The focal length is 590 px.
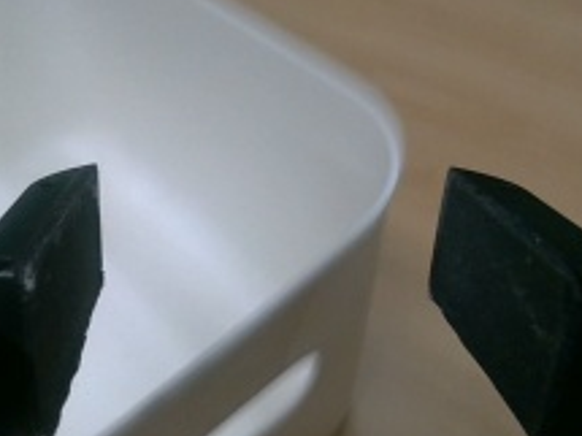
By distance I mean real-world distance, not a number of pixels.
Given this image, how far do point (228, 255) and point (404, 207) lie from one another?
0.330 feet

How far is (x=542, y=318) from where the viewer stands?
0.249 feet

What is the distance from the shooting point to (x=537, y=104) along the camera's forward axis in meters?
0.378

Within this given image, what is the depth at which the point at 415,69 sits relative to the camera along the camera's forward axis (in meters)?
0.405

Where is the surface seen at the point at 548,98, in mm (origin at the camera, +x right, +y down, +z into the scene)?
(156, -74, 381)

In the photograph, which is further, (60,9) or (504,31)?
(504,31)

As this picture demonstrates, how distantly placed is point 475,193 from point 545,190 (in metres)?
0.265

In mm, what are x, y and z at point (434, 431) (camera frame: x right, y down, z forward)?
(56, 85, 251)

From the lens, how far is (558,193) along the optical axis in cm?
33.2

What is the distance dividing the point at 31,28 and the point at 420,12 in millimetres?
288

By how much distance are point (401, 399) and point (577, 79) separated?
0.816 feet

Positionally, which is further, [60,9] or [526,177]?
[526,177]

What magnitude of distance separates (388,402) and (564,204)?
0.483 ft

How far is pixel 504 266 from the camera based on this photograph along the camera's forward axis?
83 mm

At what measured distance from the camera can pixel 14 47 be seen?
0.291m

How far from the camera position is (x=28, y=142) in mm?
320

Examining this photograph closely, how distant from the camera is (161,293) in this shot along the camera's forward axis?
28.9 cm

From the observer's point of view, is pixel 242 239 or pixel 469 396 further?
pixel 242 239

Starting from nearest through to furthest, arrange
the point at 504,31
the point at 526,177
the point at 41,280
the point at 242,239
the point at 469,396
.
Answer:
the point at 41,280 < the point at 469,396 < the point at 242,239 < the point at 526,177 < the point at 504,31

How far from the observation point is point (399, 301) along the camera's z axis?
290mm

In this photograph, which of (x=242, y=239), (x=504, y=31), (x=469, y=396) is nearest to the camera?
(x=469, y=396)

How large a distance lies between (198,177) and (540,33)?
0.279 metres

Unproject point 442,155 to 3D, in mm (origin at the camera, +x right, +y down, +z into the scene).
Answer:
(85, -36, 352)
